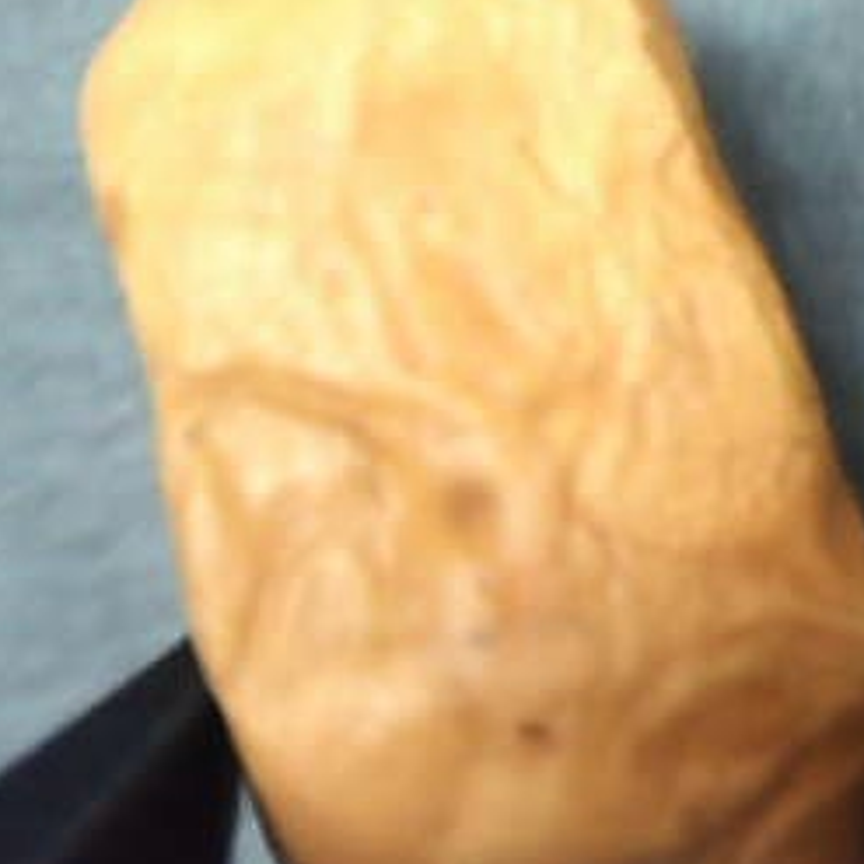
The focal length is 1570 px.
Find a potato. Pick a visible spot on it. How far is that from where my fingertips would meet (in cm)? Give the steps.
Where the fingertips would meet: at (579, 670), depth ≈ 12.3 cm
Potato: at (487, 456), depth ≈ 9.9 cm
Forward = object depth − fingertip depth = 9.9 − 12.3 = -2.4 cm
Right of the fingertips ≈ -0.6 cm
Down from the fingertips ≈ -1.9 cm
Distance = √(forward² + right² + down²) = √((-2.4)² + (-0.6)² + (-1.9)²) = 3.1 cm
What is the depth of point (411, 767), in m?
0.096
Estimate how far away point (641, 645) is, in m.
0.097
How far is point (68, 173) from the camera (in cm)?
15.8
